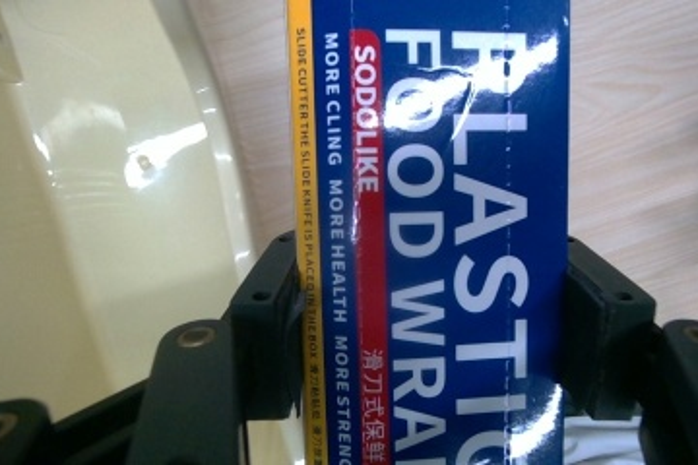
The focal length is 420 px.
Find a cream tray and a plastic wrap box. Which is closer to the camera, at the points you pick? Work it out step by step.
Cream tray: at (115, 216), depth: about 31.0 cm
Plastic wrap box: at (429, 233), depth: about 8.2 cm
Compare the depths: 8.2 < 31.0
Answer: plastic wrap box
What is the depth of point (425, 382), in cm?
8.4
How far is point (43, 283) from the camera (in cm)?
27.7
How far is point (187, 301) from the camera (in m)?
0.328
